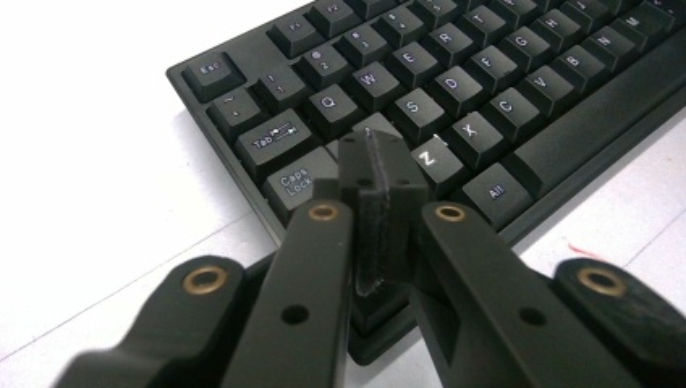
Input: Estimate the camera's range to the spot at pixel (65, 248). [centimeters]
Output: Roughly 12.0 cm.
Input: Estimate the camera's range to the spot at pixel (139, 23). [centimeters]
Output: Roughly 17.1 cm.
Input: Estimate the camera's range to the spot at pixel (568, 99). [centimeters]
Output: Roughly 12.8 cm.
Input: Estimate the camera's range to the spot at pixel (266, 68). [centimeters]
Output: Roughly 13.5 cm.
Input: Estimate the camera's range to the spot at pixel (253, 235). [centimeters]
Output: Roughly 12.3 cm.
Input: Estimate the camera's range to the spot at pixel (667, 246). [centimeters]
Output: Roughly 12.0 cm.
